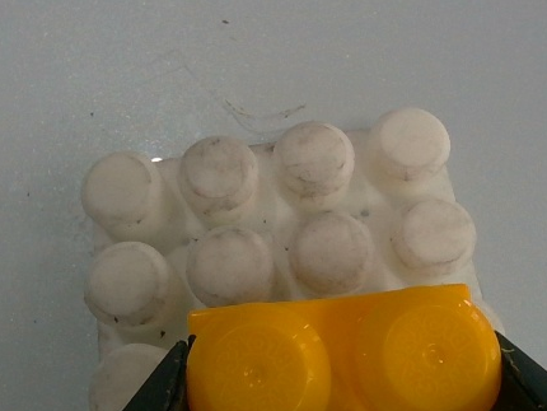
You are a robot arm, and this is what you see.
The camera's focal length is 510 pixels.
The camera depth at the spot at pixel column 311, row 391 is 0.087 m.
The camera depth at the spot at pixel column 164, row 115 is 0.207 m.
The camera depth at the spot at pixel column 163, row 294 is 0.153 m.
The camera depth at the spot at pixel column 258, row 298 is 0.151 m.
The camera depth at the spot at pixel column 108, row 54 is 0.219 m.
